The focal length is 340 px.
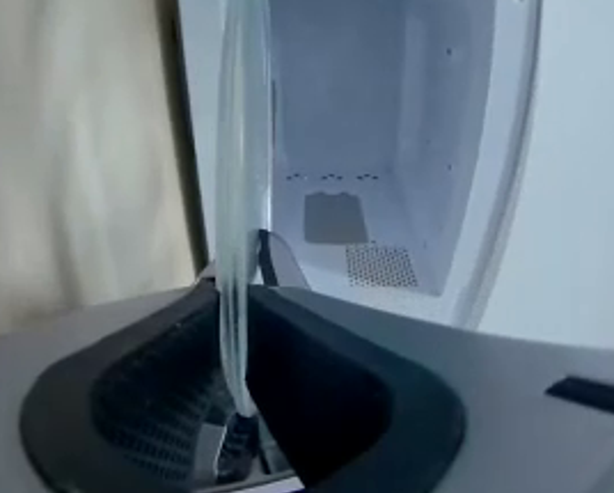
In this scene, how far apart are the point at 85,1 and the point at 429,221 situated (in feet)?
1.170

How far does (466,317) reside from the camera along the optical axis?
0.342 metres

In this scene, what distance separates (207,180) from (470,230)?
20.8cm

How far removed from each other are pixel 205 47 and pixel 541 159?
0.252 meters

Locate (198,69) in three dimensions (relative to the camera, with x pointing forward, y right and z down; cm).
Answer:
(19.4, -6.9, -11.2)

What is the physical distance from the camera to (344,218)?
0.424 m

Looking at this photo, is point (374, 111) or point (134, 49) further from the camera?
point (374, 111)

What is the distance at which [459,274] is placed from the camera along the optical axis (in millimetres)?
307

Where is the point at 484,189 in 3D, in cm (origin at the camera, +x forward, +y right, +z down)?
(25.3, 13.2, -3.5)

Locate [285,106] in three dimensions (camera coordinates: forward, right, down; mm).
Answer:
(463, -27, -195)

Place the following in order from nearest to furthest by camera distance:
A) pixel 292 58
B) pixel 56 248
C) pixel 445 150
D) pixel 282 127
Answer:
pixel 56 248
pixel 445 150
pixel 292 58
pixel 282 127

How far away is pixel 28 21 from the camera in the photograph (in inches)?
3.09

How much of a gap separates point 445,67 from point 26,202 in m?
0.339

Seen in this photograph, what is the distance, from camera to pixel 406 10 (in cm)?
35.5

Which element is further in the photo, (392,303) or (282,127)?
(282,127)

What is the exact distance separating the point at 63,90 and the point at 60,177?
3.8 centimetres

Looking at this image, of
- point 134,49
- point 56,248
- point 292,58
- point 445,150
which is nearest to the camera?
point 56,248

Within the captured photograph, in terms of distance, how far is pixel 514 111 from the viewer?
0.699 ft

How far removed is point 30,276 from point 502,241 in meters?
0.311

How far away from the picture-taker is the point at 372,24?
14.94 inches

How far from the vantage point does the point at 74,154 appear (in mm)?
126

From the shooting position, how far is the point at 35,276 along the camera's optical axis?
0.377ft
